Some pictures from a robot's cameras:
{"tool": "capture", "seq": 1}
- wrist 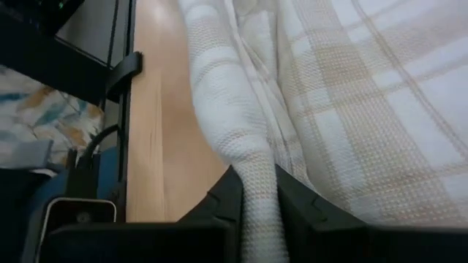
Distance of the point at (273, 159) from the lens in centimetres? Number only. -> 9.5
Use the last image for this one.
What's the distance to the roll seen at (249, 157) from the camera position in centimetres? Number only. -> 9.0
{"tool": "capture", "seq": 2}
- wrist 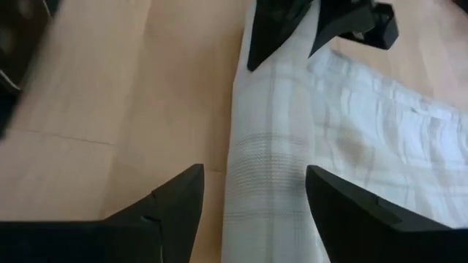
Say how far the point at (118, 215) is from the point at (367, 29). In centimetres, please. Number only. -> 21.0
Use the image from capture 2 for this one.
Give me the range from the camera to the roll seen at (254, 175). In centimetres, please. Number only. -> 12.6
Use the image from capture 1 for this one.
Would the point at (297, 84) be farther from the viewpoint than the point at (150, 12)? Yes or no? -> no
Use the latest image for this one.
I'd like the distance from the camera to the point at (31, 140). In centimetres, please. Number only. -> 10.8
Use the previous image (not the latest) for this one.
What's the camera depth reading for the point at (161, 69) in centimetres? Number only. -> 20.6
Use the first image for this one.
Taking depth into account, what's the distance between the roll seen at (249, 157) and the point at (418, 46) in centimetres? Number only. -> 10.4
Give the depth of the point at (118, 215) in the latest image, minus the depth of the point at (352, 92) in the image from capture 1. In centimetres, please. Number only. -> -5.8
